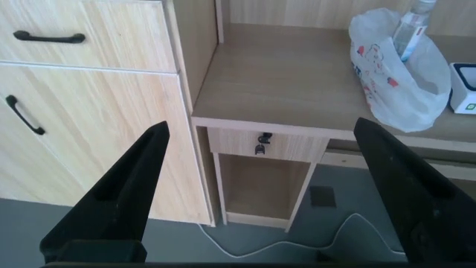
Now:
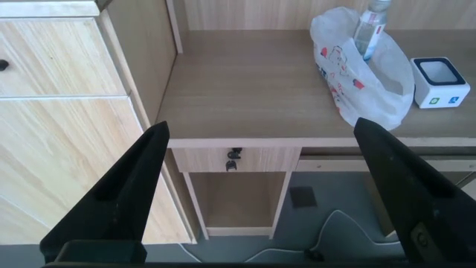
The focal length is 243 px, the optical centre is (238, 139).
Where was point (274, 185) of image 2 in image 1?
[297, 178]
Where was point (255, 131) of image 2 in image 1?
[286, 118]
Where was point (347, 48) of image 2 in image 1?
[385, 46]
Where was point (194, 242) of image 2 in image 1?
[213, 225]
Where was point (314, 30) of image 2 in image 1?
[353, 28]
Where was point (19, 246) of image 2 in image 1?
[59, 207]
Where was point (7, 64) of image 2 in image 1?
[83, 37]
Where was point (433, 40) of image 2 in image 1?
out of view
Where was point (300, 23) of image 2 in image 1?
[339, 22]
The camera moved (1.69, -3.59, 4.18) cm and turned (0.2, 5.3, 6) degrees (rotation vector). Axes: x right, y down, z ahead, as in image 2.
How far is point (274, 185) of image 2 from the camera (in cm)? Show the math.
Same point in image 1: (297, 178)
Lens distortion: small
With the camera's turn undone = (297, 178) rotated by (-0.2, -5.3, -6) degrees = (277, 173)
Shift in y = 173 - 185 = -12 px
Pixels from centre = 173 - 139 = 34 px
Depth = (focal length * move down - pixels from centre * move ahead) / shift = (243 * (-3.59) - 34 * 4.18) / (-12) = (-872.37 - 142.12) / (-12) = -1014.49 / (-12) = 84.5 cm
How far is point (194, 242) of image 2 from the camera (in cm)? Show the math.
Same point in image 1: (213, 225)
Lens distortion: small
With the camera's turn undone = (213, 225) rotated by (-0.2, -5.3, -6) degrees = (199, 230)
Shift in y = 230 - 242 = -12 px
Pixels from centre = 230 - 139 = 91 px
Depth = (focal length * move down - pixels from centre * move ahead) / shift = (243 * (-3.59) - 91 * 4.18) / (-12) = (-872.37 - 380.38) / (-12) = -1252.75 / (-12) = 104.4 cm
